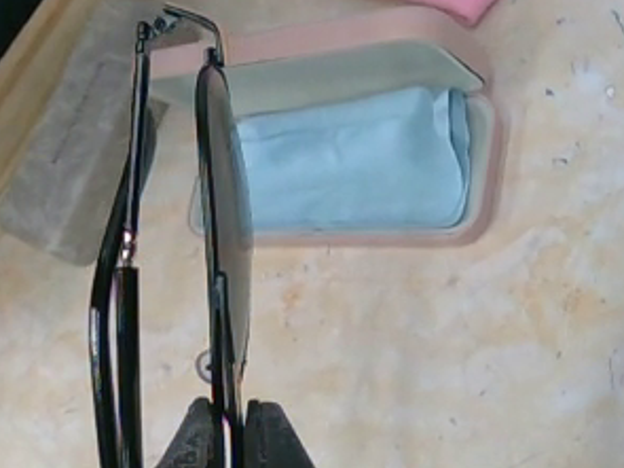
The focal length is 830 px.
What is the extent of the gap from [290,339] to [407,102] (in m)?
0.124

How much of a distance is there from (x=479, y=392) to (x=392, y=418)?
40 millimetres

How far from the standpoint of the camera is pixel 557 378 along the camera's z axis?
330mm

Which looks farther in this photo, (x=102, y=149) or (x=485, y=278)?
(x=102, y=149)

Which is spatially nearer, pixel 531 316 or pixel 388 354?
pixel 531 316

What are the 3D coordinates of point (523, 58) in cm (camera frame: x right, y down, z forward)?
(9.6, -7.9, 39.0)

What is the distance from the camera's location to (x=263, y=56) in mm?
358

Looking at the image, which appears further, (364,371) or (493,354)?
(364,371)

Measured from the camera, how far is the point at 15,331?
0.507 m

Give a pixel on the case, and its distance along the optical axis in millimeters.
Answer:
(491, 187), 374 millimeters

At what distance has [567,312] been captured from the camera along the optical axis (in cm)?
33.8

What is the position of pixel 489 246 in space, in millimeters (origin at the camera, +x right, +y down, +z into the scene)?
(77, 6, 365)

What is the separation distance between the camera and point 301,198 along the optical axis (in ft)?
1.388

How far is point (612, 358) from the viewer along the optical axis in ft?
1.059

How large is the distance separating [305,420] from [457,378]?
76 mm

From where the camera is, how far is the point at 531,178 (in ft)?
1.203

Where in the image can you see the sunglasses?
(223, 208)

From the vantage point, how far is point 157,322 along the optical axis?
17.66 inches

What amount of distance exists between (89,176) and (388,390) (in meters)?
0.217
